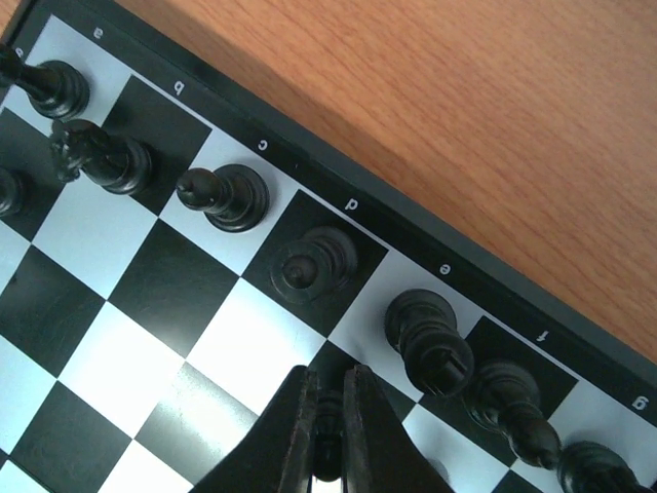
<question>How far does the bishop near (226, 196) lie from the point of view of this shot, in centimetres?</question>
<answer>approximately 9.7 cm</answer>
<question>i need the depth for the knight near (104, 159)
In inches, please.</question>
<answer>approximately 4.1 in</answer>
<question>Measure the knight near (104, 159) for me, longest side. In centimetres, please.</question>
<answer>approximately 2.8 cm</answer>
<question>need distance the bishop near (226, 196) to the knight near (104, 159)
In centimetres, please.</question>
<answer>approximately 3.7 cm</answer>
